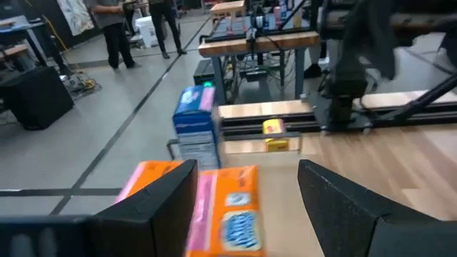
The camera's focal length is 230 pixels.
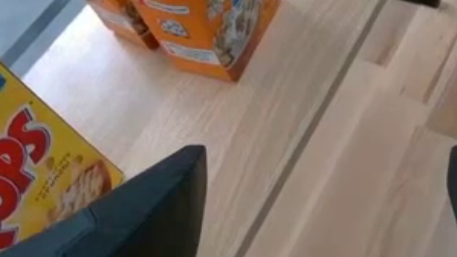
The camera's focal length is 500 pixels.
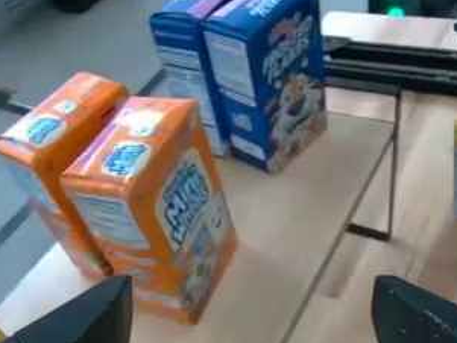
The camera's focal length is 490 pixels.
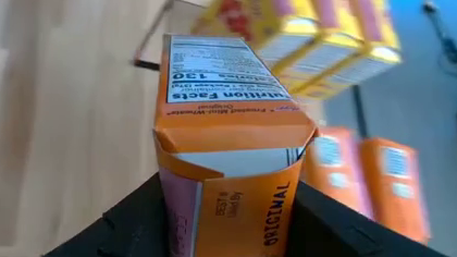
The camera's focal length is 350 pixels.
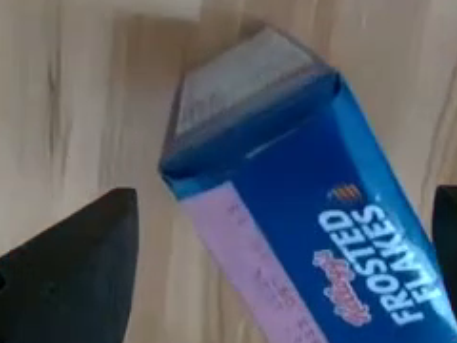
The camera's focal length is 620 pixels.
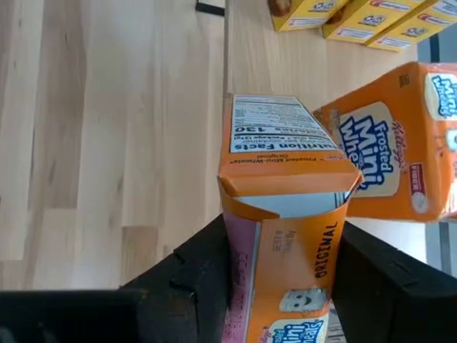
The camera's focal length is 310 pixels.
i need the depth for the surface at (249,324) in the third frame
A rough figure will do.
0.3 m.
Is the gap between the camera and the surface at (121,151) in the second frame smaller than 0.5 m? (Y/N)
Y.
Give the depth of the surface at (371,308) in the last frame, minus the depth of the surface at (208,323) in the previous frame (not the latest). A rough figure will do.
-0.2 m.
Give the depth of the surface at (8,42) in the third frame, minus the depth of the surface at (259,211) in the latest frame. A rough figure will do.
3.2 m.
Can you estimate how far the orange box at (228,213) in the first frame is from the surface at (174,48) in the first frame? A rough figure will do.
5.3 m.
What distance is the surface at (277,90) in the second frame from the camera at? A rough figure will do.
0.3 m.
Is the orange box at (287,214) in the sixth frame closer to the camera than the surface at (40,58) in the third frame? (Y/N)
Y.
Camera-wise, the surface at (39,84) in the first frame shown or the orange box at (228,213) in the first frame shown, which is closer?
The orange box at (228,213) in the first frame shown.
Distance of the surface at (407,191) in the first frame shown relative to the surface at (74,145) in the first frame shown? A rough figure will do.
2.8 m.
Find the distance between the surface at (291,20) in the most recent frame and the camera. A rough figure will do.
0.2 m.
